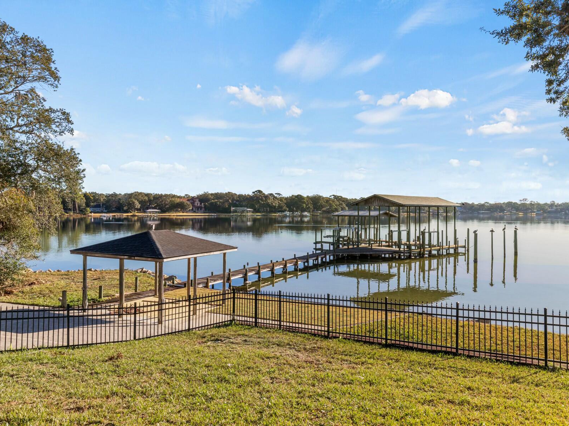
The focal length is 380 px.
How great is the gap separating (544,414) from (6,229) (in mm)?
26833

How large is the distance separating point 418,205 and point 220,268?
21.9 metres

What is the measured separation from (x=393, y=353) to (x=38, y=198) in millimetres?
21457

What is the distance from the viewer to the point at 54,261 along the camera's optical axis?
40.2 m

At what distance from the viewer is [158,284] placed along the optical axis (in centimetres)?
1555

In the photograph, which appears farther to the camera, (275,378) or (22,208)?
(22,208)

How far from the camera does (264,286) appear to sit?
2794 centimetres

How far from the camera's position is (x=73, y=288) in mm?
20818

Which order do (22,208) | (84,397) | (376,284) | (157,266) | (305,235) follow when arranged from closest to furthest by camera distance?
(84,397)
(157,266)
(22,208)
(376,284)
(305,235)

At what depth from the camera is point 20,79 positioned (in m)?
20.4

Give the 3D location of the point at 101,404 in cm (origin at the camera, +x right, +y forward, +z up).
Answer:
(-323, 670, -339)

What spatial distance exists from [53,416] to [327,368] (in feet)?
18.0

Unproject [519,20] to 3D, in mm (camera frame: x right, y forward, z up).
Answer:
(7382, 12208, 6061)

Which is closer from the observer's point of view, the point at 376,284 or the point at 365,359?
the point at 365,359

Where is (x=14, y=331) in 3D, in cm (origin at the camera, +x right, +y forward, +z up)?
(-867, 1211, -380)

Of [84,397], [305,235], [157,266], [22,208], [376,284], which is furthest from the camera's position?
[305,235]

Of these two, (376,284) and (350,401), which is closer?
(350,401)

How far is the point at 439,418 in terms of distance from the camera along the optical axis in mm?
6447

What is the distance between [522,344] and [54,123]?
24742mm

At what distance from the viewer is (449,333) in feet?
46.1

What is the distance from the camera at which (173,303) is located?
564 inches

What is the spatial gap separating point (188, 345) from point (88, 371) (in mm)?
2894

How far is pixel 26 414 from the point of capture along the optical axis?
6142 mm
